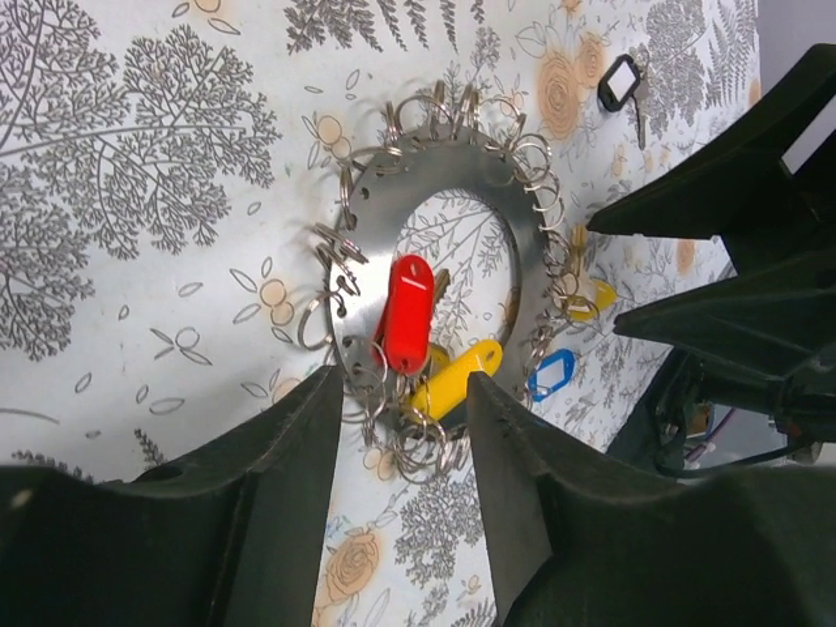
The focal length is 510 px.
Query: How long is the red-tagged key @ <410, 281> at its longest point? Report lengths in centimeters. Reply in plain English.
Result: The physical length of the red-tagged key @ <410, 281> comes to roughly 4.7 cm.
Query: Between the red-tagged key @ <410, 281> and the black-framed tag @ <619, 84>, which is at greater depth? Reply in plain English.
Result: Of the red-tagged key @ <410, 281> and the black-framed tag @ <619, 84>, the more distant from the viewpoint is the black-framed tag.
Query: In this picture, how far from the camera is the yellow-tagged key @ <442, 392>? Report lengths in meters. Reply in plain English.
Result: The estimated depth of the yellow-tagged key @ <442, 392> from the camera is 0.212 m.
